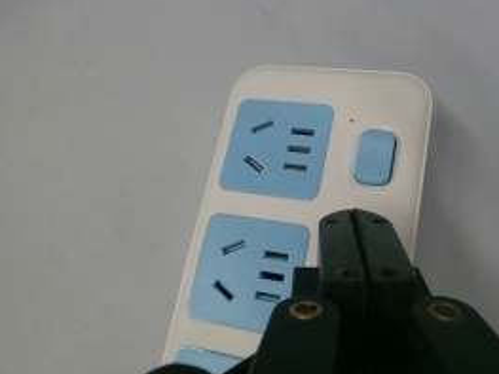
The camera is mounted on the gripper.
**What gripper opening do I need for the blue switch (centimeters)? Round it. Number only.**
1

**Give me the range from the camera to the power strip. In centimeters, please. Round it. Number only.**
13

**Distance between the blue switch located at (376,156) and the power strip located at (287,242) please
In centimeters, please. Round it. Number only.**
4

